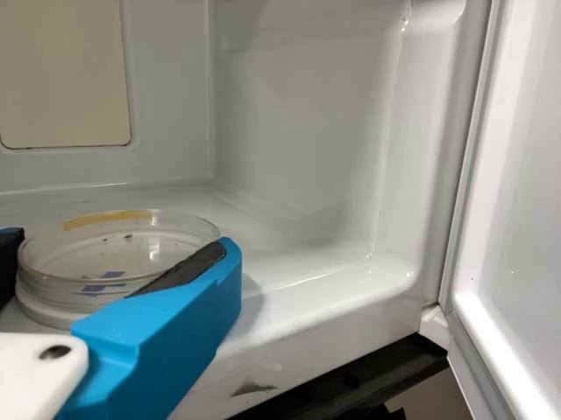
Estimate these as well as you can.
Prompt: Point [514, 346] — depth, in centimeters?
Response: Maybe 15.7 centimeters.

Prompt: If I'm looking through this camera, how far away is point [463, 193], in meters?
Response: Point [463, 193] sits about 0.187 meters away.

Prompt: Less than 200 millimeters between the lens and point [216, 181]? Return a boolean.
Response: False

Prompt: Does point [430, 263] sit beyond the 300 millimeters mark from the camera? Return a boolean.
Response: False

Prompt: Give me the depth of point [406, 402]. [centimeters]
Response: Roughly 21.5 centimeters.

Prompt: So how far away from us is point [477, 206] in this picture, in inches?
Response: Roughly 7.0 inches.

